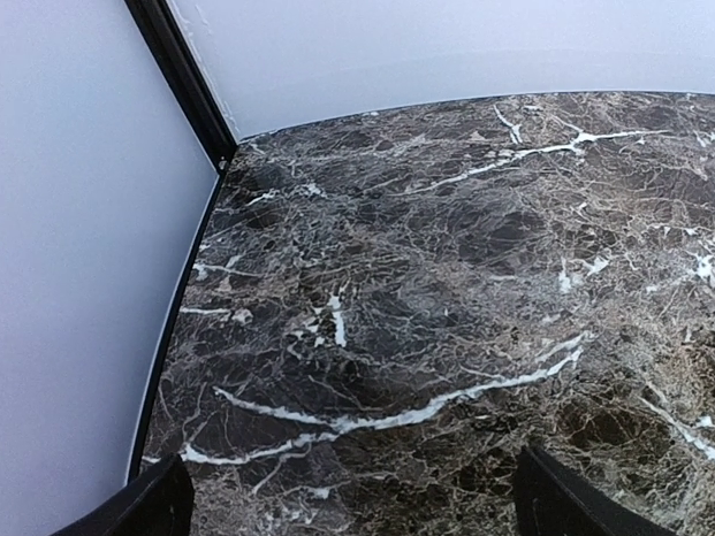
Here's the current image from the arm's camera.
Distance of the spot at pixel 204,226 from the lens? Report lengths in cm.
36.2 centimeters
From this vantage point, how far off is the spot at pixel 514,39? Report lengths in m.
0.345 meters
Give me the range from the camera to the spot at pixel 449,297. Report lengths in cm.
24.3 centimeters
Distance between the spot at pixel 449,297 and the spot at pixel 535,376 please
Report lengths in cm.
7.4 centimeters
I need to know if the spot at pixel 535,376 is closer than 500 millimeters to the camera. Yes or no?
yes
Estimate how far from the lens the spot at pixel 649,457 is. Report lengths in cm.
15.2 centimeters
